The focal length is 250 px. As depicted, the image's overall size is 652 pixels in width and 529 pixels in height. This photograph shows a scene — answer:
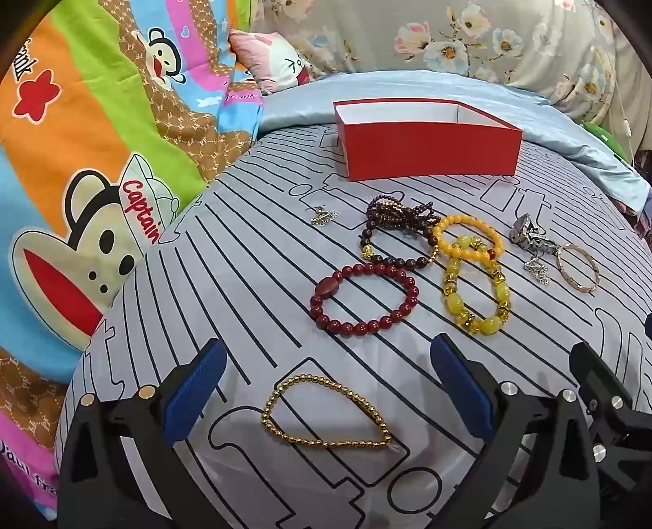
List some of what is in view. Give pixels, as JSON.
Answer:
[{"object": "cartoon bedsheet", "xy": [82, 122]}]

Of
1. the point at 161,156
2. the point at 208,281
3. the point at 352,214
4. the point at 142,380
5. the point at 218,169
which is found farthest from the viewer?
the point at 218,169

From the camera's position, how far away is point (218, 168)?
424 millimetres

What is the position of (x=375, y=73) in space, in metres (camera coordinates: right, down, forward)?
(0.222, -0.852, 0.863)

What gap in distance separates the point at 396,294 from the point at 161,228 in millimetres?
284

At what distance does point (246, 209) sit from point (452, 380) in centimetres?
24.1

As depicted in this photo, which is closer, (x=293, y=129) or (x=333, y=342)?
(x=333, y=342)

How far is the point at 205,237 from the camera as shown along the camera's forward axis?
0.230 metres

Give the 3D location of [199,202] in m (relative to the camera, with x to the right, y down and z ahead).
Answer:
(-0.162, -0.079, 0.286)

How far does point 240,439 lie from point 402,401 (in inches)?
3.42

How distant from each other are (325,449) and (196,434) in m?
0.074

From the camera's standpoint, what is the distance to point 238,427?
0.108 metres

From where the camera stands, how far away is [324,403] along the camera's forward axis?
11.5cm

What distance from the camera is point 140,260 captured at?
0.762ft

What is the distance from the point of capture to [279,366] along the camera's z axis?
133 millimetres

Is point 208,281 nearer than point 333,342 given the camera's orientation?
No

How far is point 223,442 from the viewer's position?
0.101 metres

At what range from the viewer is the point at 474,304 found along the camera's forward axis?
14.2 centimetres
